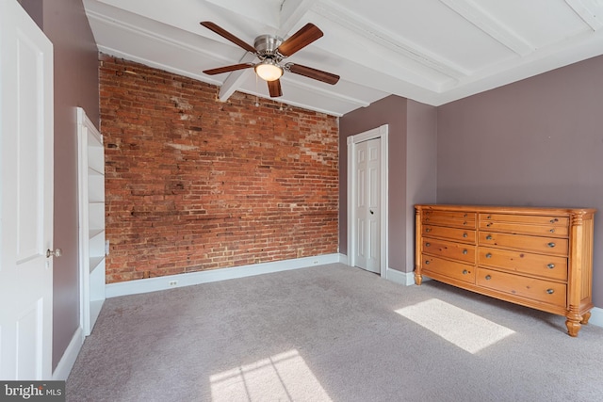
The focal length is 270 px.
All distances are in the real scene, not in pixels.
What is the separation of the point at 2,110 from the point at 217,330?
2.18m

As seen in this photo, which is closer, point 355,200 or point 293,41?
point 293,41

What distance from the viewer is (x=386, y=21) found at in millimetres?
2387

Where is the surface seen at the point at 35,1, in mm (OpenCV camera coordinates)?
(-1555, -1167, 1549)

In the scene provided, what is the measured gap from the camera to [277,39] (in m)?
2.45

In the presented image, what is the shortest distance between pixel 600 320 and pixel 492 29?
9.57ft

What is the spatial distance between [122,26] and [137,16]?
310mm

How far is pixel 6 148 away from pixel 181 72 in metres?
3.07

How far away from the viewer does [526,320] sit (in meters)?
2.61

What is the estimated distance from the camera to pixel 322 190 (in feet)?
16.1

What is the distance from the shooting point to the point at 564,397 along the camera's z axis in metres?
1.62

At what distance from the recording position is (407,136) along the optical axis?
12.2ft

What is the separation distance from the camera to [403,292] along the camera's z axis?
343 centimetres

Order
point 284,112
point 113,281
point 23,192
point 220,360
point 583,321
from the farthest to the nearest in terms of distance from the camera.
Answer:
point 284,112 > point 113,281 > point 583,321 > point 220,360 > point 23,192

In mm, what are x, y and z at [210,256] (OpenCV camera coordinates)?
(-1352, 827, 3941)

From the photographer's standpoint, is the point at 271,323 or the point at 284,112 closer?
the point at 271,323

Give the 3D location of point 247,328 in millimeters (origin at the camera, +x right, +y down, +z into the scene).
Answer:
(-520, 1221, 2545)

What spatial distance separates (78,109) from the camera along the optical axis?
7.34ft

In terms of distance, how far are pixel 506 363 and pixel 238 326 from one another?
2210mm

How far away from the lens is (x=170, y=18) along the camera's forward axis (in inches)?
88.4

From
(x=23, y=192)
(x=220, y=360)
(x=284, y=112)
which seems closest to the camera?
(x=23, y=192)

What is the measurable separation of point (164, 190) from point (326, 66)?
264 cm
